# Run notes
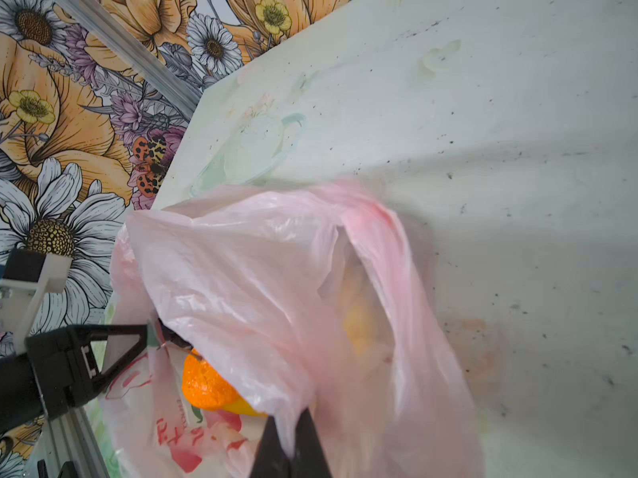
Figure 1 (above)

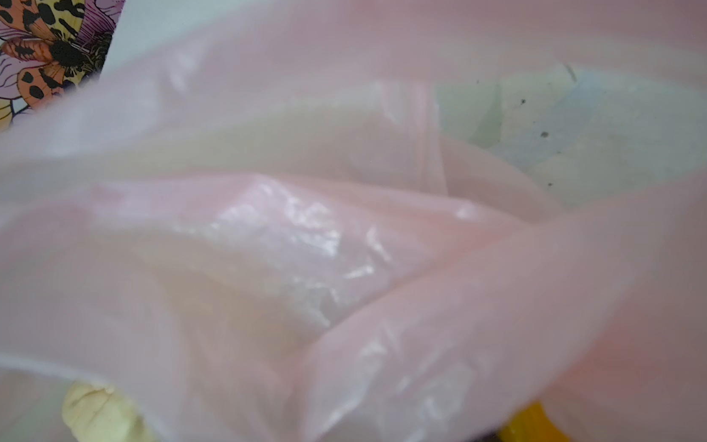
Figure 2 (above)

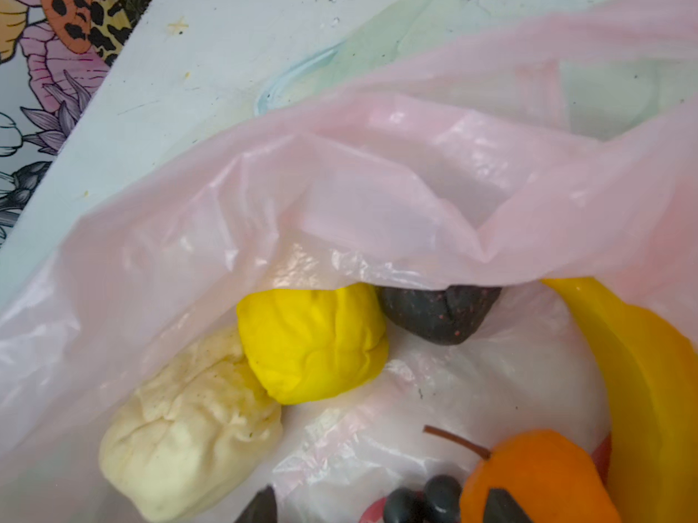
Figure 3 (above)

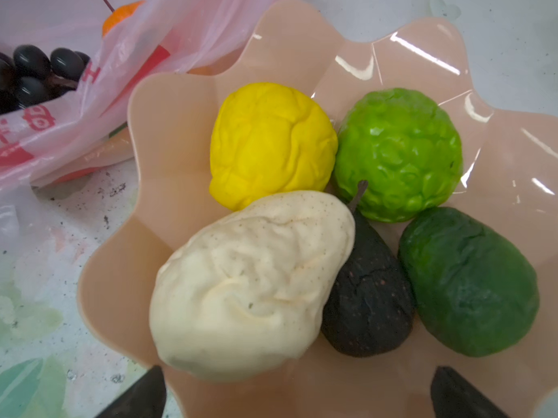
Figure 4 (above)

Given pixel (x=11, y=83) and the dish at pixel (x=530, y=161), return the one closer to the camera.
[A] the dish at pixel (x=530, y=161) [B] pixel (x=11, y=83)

[A]

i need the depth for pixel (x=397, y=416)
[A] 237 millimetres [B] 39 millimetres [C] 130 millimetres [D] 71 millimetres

[C]

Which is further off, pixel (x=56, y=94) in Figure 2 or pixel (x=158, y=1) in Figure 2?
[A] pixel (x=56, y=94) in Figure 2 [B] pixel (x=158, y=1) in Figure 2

[A]

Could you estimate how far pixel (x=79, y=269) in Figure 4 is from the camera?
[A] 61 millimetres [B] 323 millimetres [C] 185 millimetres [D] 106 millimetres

[C]

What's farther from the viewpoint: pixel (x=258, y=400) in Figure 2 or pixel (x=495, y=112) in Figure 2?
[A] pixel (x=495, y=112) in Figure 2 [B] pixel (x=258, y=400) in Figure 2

[A]

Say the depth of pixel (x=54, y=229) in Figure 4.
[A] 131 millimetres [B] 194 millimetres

[B]

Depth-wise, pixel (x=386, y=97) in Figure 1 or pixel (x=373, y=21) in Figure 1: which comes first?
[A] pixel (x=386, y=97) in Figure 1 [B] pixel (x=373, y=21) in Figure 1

[A]

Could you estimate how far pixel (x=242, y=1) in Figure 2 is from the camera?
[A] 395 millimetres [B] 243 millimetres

[B]

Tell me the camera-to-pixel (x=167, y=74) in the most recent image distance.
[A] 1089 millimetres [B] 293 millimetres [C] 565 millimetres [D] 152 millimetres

[D]

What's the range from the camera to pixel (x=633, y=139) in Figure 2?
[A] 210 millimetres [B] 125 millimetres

[B]

